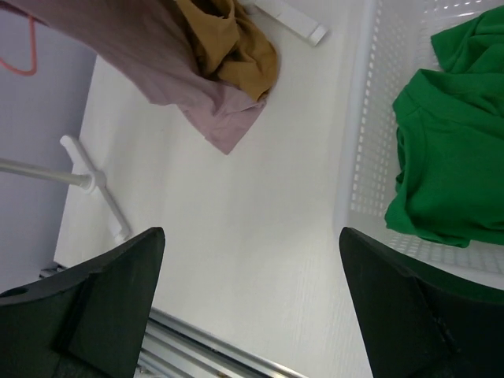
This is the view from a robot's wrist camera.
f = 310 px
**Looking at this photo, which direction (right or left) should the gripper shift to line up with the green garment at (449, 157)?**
right

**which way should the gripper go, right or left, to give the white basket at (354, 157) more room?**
left

